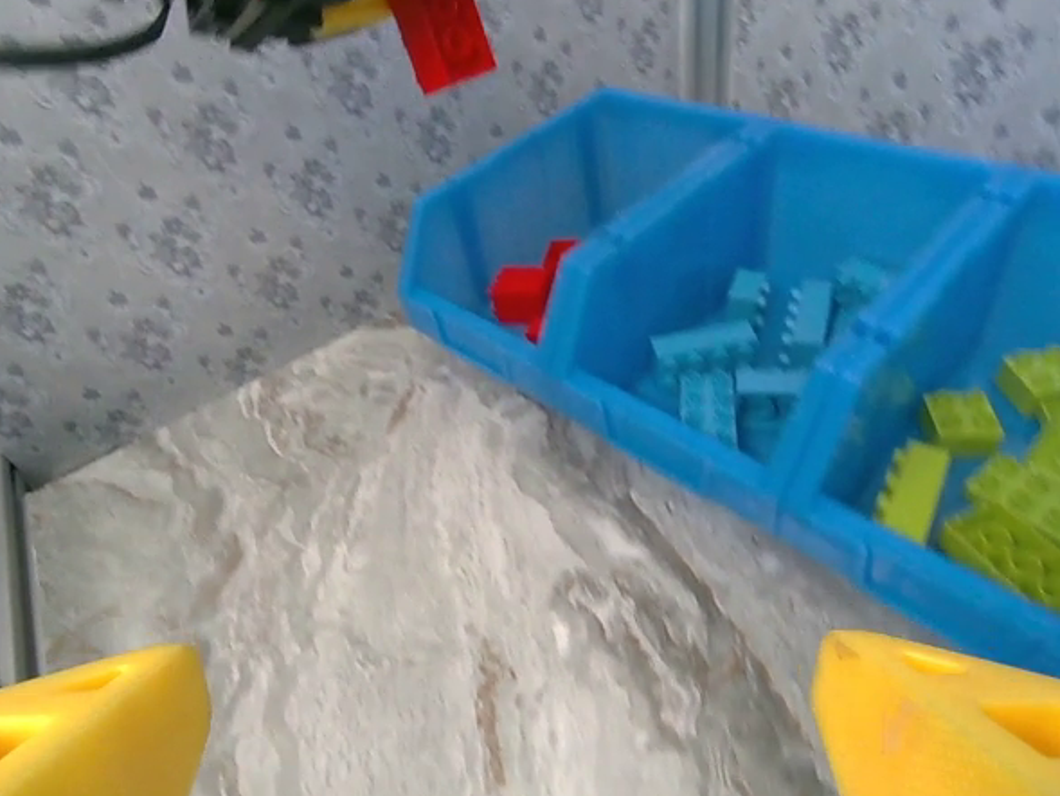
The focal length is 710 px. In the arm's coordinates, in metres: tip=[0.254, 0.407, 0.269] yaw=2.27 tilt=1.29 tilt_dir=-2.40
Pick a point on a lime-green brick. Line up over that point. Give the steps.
Lime-green brick: at (1032, 379)
Spot straight below the gripper: below the image
Offset right in the image ~ 0.268 m
Offset up in the image ~ 0.253 m
Image right, in the arm's axes = (cos(yaw), sin(yaw)) = (cos(2.27), sin(2.27)) = (-0.644, 0.765)
Image up, in the arm's axes = (-sin(yaw), cos(yaw)) = (-0.765, -0.644)
Move = offset right * image right + offset up * image up = 0.268 * (-0.644, 0.765) + 0.253 * (-0.765, -0.644) = (-0.366, 0.042) m
Target = tip + move = (0.254, 0.407) + (-0.366, 0.042) = (-0.112, 0.449) m
Distance to move = sqrt((-0.366)**2 + 0.042**2) = 0.368 m
Already lined up (within 0.02 m)? 0.368 >= 0.02, so no
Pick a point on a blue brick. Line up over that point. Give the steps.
Blue brick: at (704, 391)
Spot straight below the gripper: below the image
Offset right in the image ~ 0.091 m
Offset up in the image ~ 0.281 m
Image right, in the arm's axes = (cos(yaw), sin(yaw)) = (cos(2.27), sin(2.27)) = (-0.644, 0.765)
Image up, in the arm's axes = (-sin(yaw), cos(yaw)) = (-0.765, -0.644)
Move = offset right * image right + offset up * image up = 0.091 * (-0.644, 0.765) + 0.281 * (-0.765, -0.644) = (-0.274, -0.111) m
Target = tip + move = (0.254, 0.407) + (-0.274, -0.111) = (-0.020, 0.296) m
Distance to move = sqrt((-0.274)**2 + (-0.111)**2) = 0.296 m
Already lined up (within 0.02 m)? 0.296 >= 0.02, so no
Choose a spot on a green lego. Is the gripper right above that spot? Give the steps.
Green lego: at (960, 422)
Spot straight below the gripper: below the image
Offset right in the image ~ 0.217 m
Offset up in the image ~ 0.228 m
Image right, in the arm's axes = (cos(yaw), sin(yaw)) = (cos(2.27), sin(2.27)) = (-0.644, 0.765)
Image up, in the arm's axes = (-sin(yaw), cos(yaw)) = (-0.765, -0.644)
Move = offset right * image right + offset up * image up = 0.217 * (-0.644, 0.765) + 0.228 * (-0.765, -0.644) = (-0.314, 0.019) m
Target = tip + move = (0.254, 0.407) + (-0.314, 0.019) = (-0.060, 0.426) m
Distance to move = sqrt((-0.314)**2 + 0.019**2) = 0.315 m
Lined up (within 0.02 m)? 0.315 >= 0.02, so no
